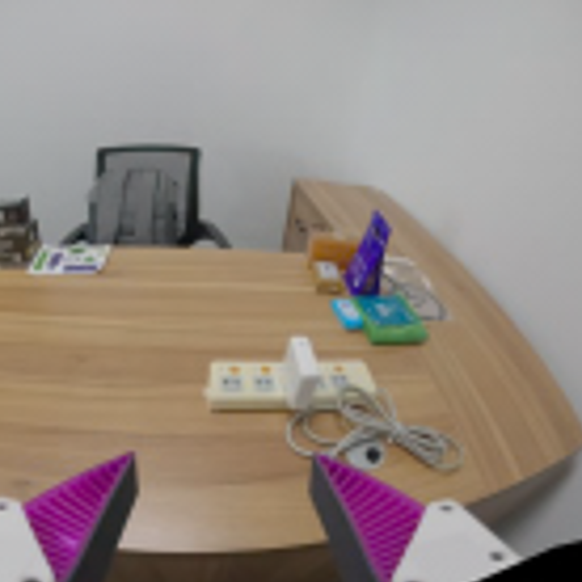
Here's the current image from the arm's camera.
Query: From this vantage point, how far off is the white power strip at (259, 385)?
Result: 21.1 inches
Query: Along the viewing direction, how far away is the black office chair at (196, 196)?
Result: 53.7 inches
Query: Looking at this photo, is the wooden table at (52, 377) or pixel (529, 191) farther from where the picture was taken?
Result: pixel (529, 191)
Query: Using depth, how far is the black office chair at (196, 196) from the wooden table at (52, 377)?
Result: 40.0 inches
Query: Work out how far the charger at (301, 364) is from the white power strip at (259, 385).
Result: 3.8 inches
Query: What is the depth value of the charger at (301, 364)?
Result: 18.8 inches
